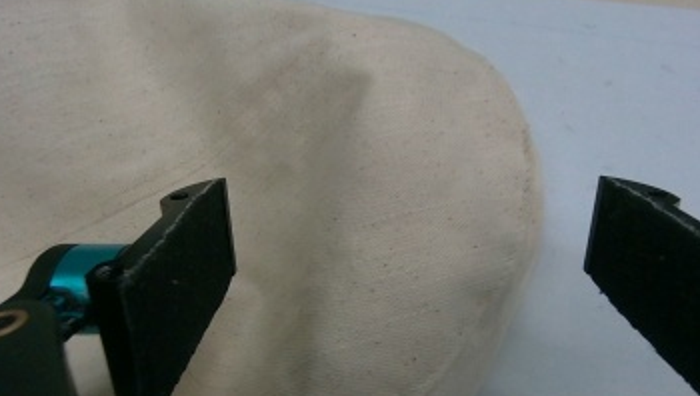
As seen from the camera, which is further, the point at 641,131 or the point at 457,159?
the point at 641,131

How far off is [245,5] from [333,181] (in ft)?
0.224

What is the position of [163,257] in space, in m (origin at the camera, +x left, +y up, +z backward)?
(0.030, -0.010, -0.072)

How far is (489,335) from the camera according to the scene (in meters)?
0.106

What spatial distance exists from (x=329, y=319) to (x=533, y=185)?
68mm

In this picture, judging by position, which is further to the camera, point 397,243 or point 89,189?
point 89,189

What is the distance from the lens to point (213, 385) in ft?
0.374

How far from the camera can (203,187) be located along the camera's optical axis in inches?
3.58

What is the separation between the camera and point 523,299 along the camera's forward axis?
131 mm

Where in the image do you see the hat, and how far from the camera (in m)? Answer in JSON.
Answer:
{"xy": [271, 175], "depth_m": 0.129}

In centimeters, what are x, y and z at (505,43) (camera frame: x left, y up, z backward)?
(-6.9, 6.9, -18.8)

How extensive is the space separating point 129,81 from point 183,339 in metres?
0.096

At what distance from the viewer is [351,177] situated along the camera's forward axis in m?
0.106

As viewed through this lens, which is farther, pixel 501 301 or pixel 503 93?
pixel 503 93

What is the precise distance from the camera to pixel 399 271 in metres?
0.096

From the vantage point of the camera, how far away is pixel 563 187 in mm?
148

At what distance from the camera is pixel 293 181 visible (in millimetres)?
124
